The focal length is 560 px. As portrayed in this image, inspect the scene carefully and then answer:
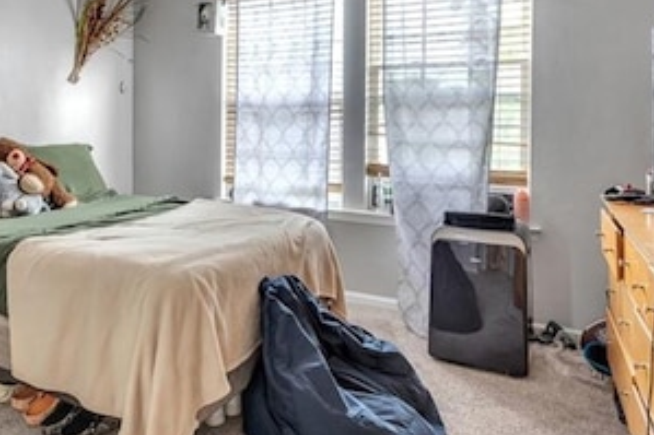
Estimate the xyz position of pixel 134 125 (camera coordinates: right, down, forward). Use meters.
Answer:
(-1.60, -0.76, 4.38)

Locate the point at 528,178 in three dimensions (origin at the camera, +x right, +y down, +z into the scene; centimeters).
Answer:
(109, -25, 346)

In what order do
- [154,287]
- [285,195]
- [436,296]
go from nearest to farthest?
[154,287]
[436,296]
[285,195]

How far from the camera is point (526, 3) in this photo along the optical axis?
331 centimetres

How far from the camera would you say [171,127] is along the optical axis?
4243 mm

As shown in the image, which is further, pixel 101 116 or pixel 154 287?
pixel 101 116

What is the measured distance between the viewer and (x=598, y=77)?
3.22 metres

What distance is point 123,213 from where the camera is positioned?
2949 mm

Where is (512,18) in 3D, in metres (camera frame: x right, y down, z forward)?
(1.03, -1.16, 3.35)

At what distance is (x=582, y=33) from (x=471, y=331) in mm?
1683

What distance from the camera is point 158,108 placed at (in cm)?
426

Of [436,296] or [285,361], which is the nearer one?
[285,361]

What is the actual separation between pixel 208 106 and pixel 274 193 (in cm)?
85

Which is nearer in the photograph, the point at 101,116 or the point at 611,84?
the point at 611,84

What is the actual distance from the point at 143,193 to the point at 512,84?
2.81 m

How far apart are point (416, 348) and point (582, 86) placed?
1.66 m

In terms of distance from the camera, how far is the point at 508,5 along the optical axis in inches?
132

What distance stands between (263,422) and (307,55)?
2428 millimetres

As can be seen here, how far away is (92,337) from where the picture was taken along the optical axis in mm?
1993

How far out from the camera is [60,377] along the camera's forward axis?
2.07m

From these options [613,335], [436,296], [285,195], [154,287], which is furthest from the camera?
[285,195]

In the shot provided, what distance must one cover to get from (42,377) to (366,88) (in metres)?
2.55

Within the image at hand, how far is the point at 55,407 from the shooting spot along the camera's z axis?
226 centimetres
